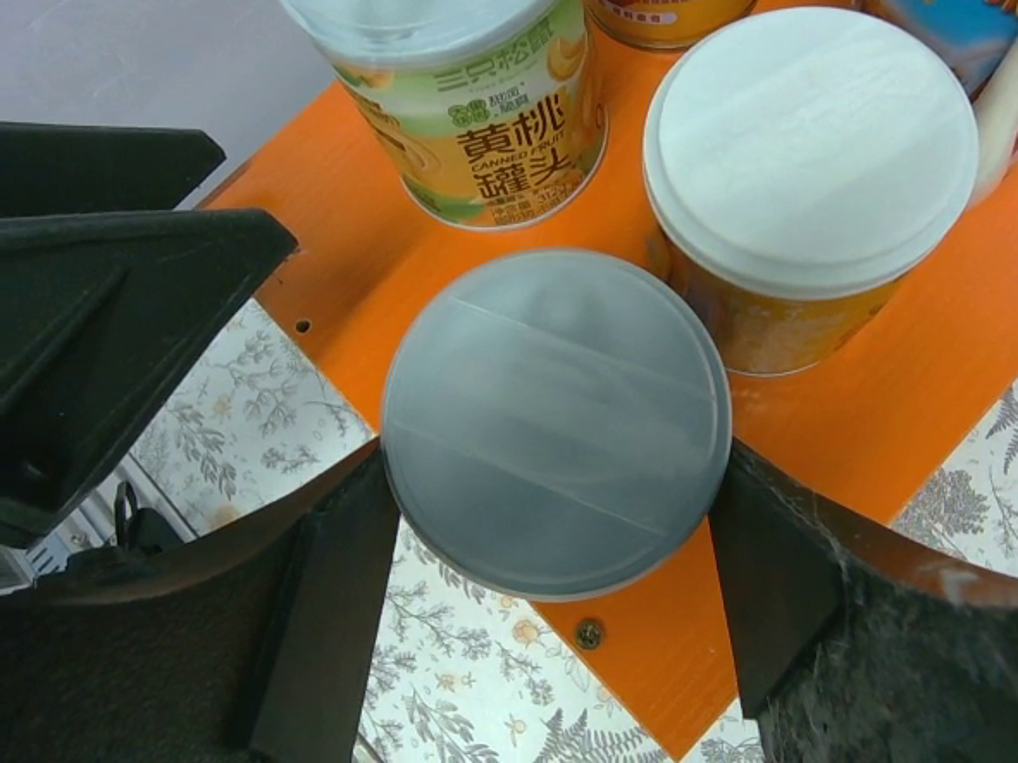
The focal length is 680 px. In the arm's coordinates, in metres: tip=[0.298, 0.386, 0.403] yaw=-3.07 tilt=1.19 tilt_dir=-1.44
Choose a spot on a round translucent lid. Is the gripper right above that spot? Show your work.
Round translucent lid: pixel (557, 402)
Going straight down, the gripper lands at: (554, 441)
Error right in the picture: about 0.004 m
Error up in the picture: about 0.003 m
Picture right, in the arm's axes = (cos(yaw), sin(yaw)) = (cos(-3.07), sin(-3.07)) = (-0.997, -0.072)
Picture up, in the arm's axes = (-sin(yaw), cos(yaw)) = (0.072, -0.997)
Move = error right * picture right + error up * picture up = 0.004 * (-0.997, -0.072) + 0.003 * (0.072, -0.997) = (-0.004, -0.003) m
Target = tip + move = (0.298, 0.386) + (-0.004, -0.003) = (0.294, 0.383) m
Length of the move = sqrt((-0.004)^2 + (-0.003)^2) = 0.005 m
Lined up (within 0.02 m)? 0.005 < 0.02, so yes
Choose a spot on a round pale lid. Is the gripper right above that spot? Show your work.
Round pale lid: pixel (810, 138)
Going straight down, the gripper lands at: (554, 441)
Error right in the picture: about 0.055 m
Error up in the picture: about 0.053 m
Picture right, in the arm's axes = (cos(yaw), sin(yaw)) = (cos(-3.07), sin(-3.07)) = (-0.997, -0.072)
Picture up, in the arm's axes = (-sin(yaw), cos(yaw)) = (0.072, -0.997)
Move = error right * picture right + error up * picture up = 0.055 * (-0.997, -0.072) + 0.053 * (0.072, -0.997) = (-0.051, -0.057) m
Target = tip + move = (0.298, 0.386) + (-0.051, -0.057) = (0.247, 0.329) m
Length of the move = sqrt((-0.051)^2 + (-0.057)^2) = 0.076 m
Lined up (within 0.02 m)? 0.076 >= 0.02, so no
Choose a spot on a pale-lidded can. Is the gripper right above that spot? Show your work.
Pale-lidded can: pixel (457, 40)
Going straight down, the gripper lands at: (554, 441)
Error right in the picture: about -0.015 m
Error up in the picture: about 0.079 m
Picture right, in the arm's axes = (cos(yaw), sin(yaw)) = (cos(-3.07), sin(-3.07)) = (-0.997, -0.072)
Picture up, in the arm's axes = (-sin(yaw), cos(yaw)) = (0.072, -0.997)
Move = error right * picture right + error up * picture up = -0.015 * (-0.997, -0.072) + 0.079 * (0.072, -0.997) = (0.021, -0.078) m
Target = tip + move = (0.298, 0.386) + (0.021, -0.078) = (0.319, 0.308) m
Length of the move = sqrt(0.021^2 + (-0.078)^2) = 0.081 m
Lined up (within 0.02 m)? 0.081 >= 0.02, so no
